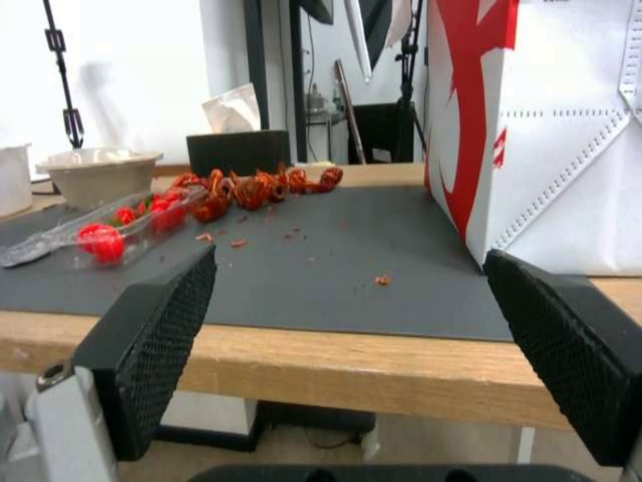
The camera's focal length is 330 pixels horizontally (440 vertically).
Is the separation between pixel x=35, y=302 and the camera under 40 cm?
Yes.
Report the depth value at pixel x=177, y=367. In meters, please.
About 0.091 m.
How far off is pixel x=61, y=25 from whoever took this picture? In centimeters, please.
About 88.5 cm.
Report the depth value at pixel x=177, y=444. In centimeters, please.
About 119.9 cm.
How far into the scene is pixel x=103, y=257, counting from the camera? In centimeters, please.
About 33.7 cm.
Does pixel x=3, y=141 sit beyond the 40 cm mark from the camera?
Yes.
